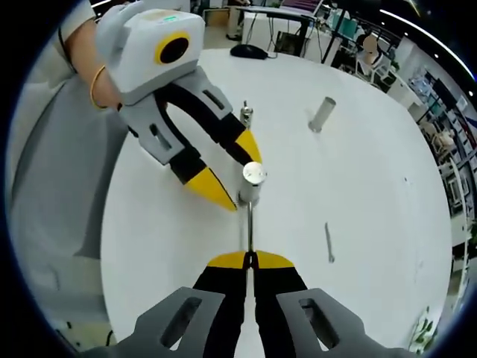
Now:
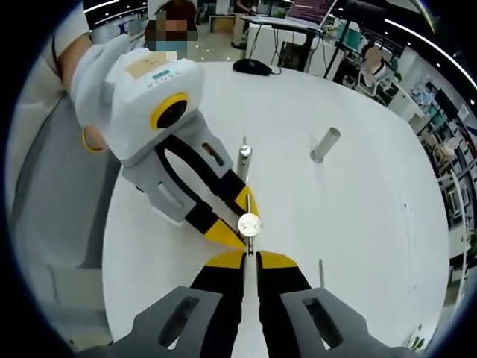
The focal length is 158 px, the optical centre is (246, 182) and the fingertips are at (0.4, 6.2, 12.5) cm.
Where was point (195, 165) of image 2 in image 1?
[194, 109]
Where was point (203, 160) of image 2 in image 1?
[202, 103]
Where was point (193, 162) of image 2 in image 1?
[192, 108]
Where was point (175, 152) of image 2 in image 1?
[175, 103]
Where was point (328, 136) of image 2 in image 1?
[324, 105]
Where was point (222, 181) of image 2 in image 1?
[222, 123]
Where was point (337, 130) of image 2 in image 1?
[332, 100]
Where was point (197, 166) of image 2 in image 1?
[196, 110]
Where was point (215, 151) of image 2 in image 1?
[216, 97]
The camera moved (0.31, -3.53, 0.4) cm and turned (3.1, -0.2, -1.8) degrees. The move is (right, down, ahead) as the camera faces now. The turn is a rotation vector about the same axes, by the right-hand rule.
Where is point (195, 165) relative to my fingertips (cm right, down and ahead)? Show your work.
Match in image 1: (194, 109)
Lens distortion: too large to triangulate
Depth by eye ~ 13.8 cm
Right of the camera = (x - centre x) * depth / focal length = (195 - 246) * 13.8 / 158 = -4.5 cm
Down from the camera = (y - centre y) * depth / focal length = (165 - 182) * 13.8 / 158 = -1.5 cm
From the fingertips = (right, down, depth) - fingertips = (-4.5, -1.5, 13.8) - (0.4, 6.2, 12.5) = (-4.9, -7.7, 1.3) cm
Between the fingers? no
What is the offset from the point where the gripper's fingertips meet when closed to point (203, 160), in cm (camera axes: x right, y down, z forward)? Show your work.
Match in image 1: (202, 103)
Lens distortion: too large to triangulate
Depth by eye ~ 13.1 cm
Right of the camera = (x - centre x) * depth / focal length = (203 - 246) * 13.1 / 158 = -3.6 cm
Down from the camera = (y - centre y) * depth / focal length = (160 - 182) * 13.1 / 158 = -1.8 cm
From the fingertips = (right, down, depth) - fingertips = (-3.6, -1.8, 13.1) - (0.4, 6.2, 12.5) = (-4.0, -8.0, 0.6) cm
Between the fingers? no
